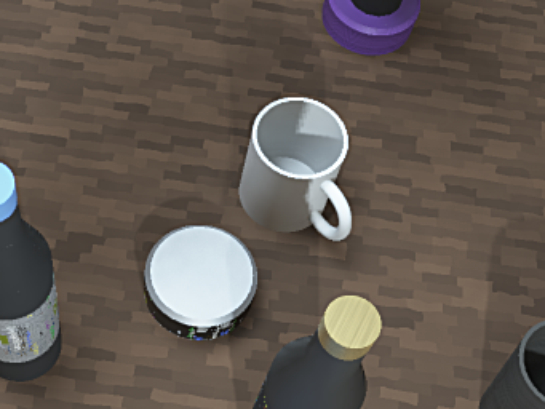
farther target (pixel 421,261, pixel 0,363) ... pixel 421,261
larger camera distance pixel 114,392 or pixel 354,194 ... pixel 354,194
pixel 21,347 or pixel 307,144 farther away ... pixel 307,144
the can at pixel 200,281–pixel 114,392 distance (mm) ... 104
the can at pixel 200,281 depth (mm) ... 721
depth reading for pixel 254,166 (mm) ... 743
